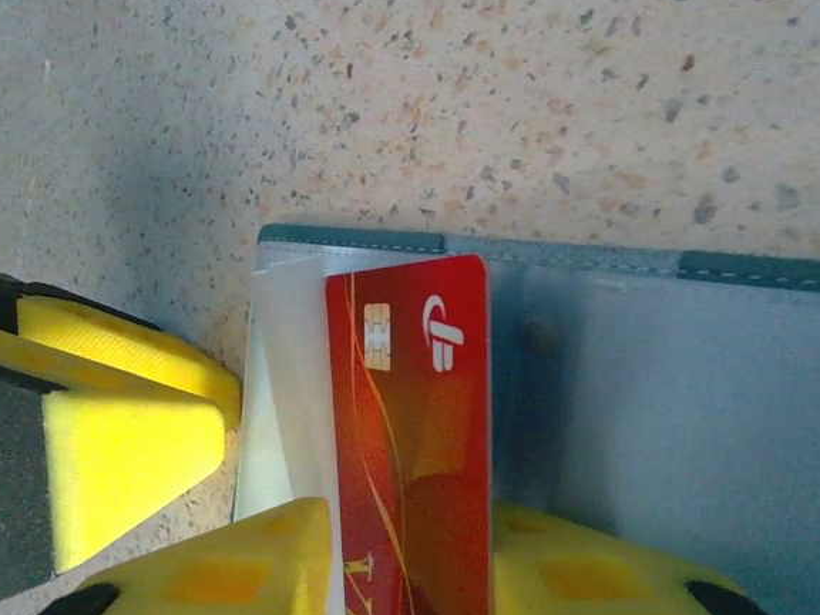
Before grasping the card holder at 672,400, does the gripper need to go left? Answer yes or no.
No
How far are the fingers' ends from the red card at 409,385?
2.7 cm
